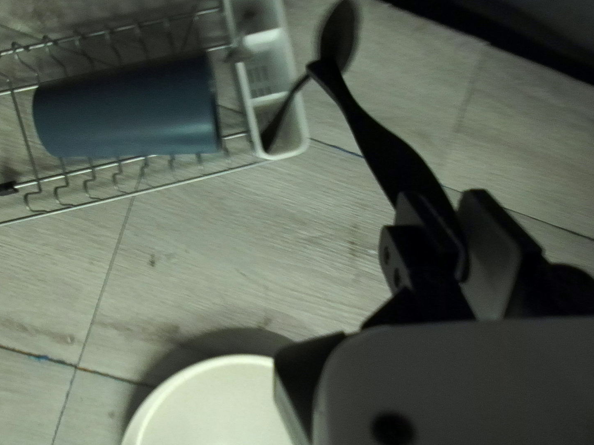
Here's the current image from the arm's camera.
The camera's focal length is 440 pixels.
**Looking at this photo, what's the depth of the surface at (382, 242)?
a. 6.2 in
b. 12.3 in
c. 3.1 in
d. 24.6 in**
a

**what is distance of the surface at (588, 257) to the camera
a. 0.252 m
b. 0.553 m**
b

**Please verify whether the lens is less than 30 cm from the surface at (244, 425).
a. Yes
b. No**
b

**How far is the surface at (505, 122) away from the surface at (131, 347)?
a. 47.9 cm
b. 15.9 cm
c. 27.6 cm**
a

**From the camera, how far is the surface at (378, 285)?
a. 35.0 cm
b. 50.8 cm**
b

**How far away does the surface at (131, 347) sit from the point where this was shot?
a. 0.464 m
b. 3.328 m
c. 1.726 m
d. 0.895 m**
a

